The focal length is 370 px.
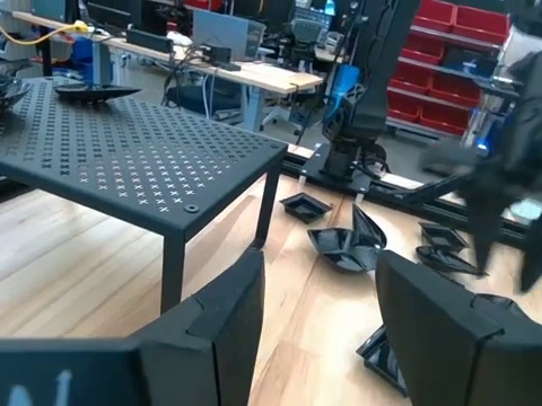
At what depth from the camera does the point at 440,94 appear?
3696 mm

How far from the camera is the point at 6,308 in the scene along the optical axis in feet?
1.051

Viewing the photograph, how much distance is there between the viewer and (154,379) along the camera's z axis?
0.128ft

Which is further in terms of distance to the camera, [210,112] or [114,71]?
[114,71]

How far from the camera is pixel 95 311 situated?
1.095ft

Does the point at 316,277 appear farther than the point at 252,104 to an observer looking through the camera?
No

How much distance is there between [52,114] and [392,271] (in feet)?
1.218

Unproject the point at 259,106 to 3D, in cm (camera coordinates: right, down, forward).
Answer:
(-7.5, -64.1, 244.4)

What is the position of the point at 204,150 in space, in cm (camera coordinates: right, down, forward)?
(-6.2, -5.0, 35.0)

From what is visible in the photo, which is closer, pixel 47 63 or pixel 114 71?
pixel 47 63

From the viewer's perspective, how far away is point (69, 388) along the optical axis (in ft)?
0.115

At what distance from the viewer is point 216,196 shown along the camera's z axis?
0.897 feet

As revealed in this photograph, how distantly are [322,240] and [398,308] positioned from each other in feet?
1.246

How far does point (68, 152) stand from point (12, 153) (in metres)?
0.035

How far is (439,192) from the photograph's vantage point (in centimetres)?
61.9

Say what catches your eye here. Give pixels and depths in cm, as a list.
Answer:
- box (305,206): 56.8 cm

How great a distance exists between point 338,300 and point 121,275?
0.232 m

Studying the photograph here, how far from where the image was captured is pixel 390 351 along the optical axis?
1.087 ft
